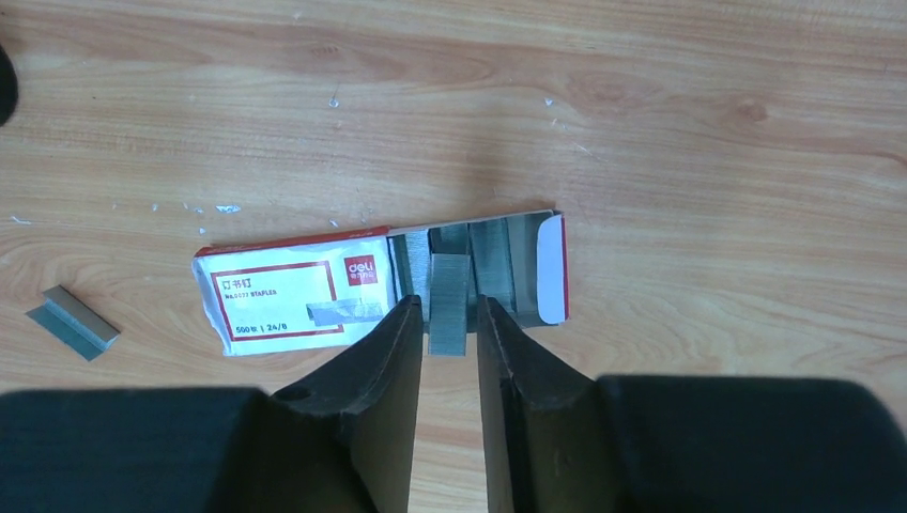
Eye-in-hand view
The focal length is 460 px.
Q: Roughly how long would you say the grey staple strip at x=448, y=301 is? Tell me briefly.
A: Roughly 1.3 inches.
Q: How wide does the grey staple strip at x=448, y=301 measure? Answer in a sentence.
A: It measures about 0.5 inches.
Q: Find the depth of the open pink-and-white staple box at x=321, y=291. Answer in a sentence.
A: It's about 6.2 inches away.
